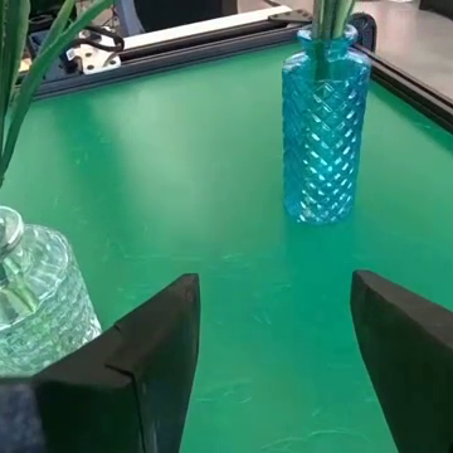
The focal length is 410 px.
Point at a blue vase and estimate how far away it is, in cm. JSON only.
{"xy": [326, 126], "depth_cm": 25.7}
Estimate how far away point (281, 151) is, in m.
0.385
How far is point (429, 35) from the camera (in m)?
2.679
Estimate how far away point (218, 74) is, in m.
0.526
